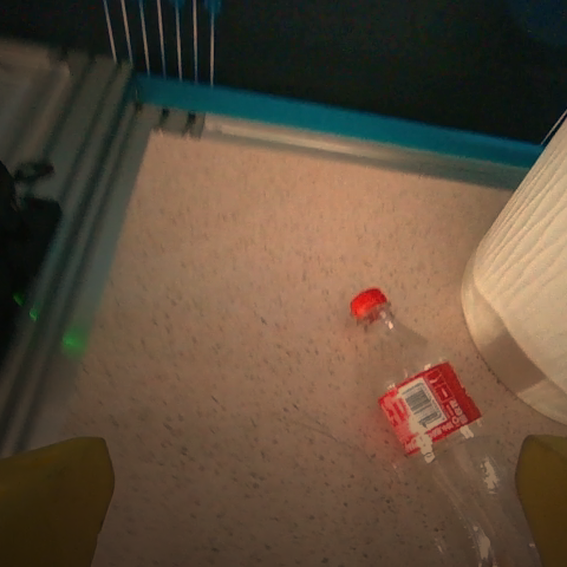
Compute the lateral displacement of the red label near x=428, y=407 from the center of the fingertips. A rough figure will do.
Right: 8 centimetres.
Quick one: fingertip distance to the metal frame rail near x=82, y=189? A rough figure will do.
About 42 centimetres.
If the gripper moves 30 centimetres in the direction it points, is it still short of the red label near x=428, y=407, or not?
No.
